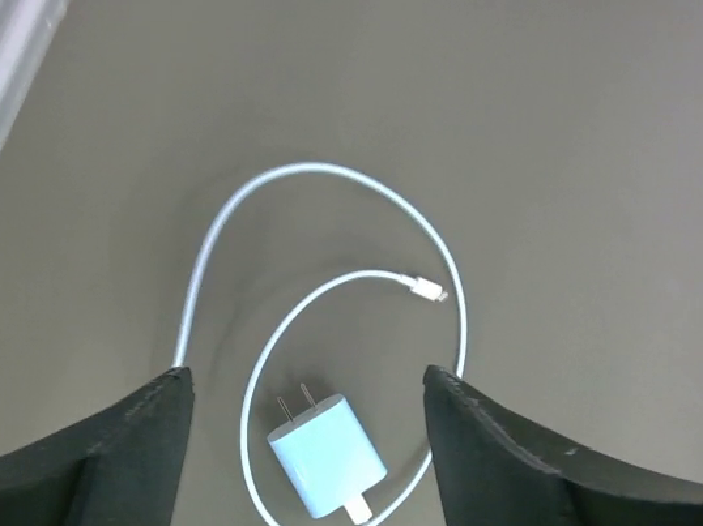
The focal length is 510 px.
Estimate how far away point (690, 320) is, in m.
0.294
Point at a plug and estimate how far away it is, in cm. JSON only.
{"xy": [329, 460], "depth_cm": 23.8}
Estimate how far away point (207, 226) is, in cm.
26.2
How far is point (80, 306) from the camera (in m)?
0.252
